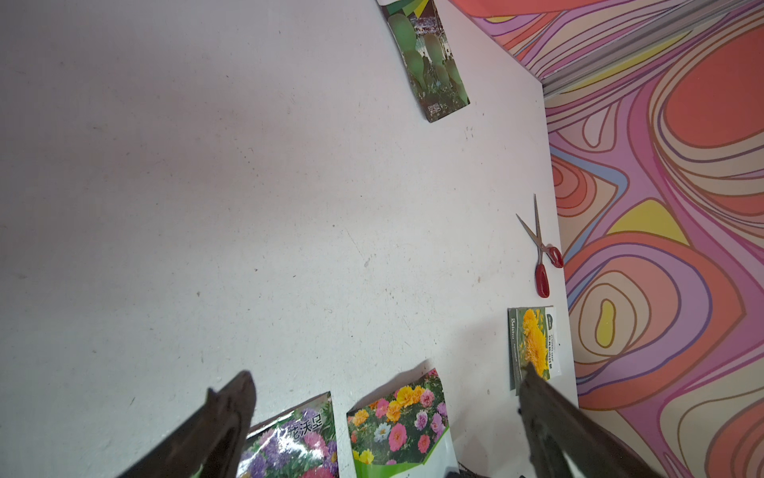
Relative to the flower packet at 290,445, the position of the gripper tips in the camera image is higher.
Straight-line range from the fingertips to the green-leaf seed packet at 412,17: 0.379 m.
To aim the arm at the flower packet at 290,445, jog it 0.067 m left and 0.125 m down.
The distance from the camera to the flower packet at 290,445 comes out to 0.192 m.
